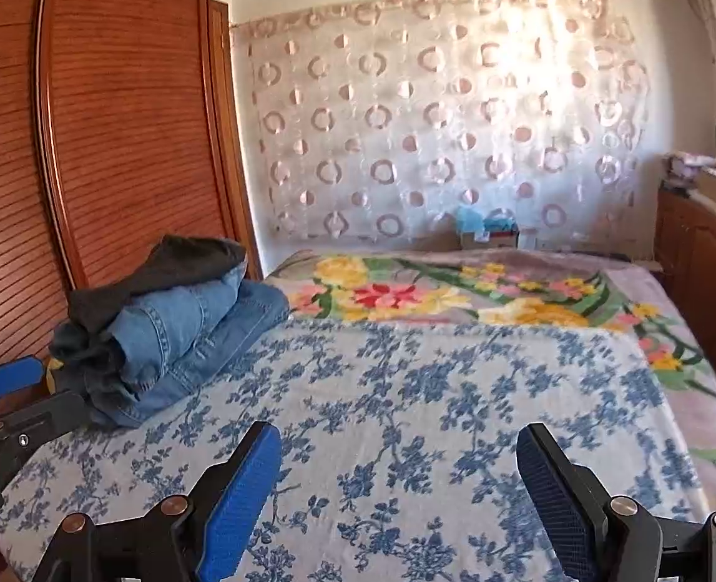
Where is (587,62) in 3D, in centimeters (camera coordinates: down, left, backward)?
(-120.2, -110.7, -146.4)

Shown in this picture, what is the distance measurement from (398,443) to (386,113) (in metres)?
1.904

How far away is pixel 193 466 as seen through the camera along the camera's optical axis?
0.302 m

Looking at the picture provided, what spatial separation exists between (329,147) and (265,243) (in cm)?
72.1

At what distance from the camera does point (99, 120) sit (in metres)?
0.753

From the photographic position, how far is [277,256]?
238.1 centimetres

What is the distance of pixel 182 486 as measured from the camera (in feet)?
0.918

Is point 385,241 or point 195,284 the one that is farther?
point 385,241

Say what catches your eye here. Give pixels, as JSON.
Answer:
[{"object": "slatted wooden wardrobe", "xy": [90, 121]}]

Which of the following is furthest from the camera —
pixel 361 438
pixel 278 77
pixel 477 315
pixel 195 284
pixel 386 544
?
pixel 278 77

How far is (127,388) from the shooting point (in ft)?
1.009

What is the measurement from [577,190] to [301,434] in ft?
6.409

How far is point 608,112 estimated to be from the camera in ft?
5.016

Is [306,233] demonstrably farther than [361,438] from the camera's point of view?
Yes

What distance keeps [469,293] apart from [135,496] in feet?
3.273

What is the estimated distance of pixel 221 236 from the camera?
1294mm

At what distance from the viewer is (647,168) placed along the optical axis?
1.562 m

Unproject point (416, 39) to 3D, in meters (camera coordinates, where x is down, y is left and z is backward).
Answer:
(-1.303, -0.261, -1.681)
